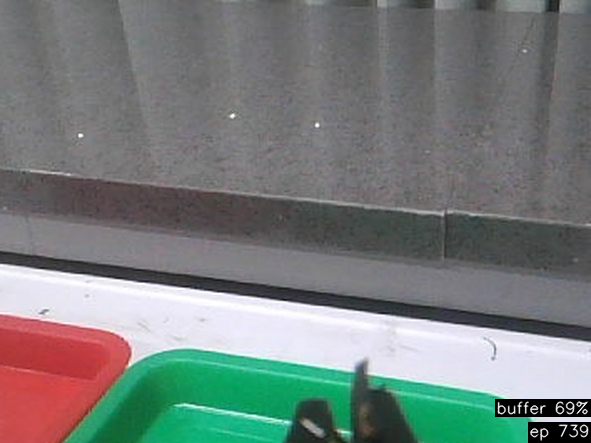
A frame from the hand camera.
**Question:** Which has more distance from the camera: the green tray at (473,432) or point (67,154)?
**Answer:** point (67,154)

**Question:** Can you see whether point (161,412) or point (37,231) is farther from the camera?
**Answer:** point (37,231)

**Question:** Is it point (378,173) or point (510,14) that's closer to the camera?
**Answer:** point (378,173)

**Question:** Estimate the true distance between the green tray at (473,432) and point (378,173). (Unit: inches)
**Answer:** 9.0

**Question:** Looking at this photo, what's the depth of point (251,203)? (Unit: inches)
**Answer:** 24.4

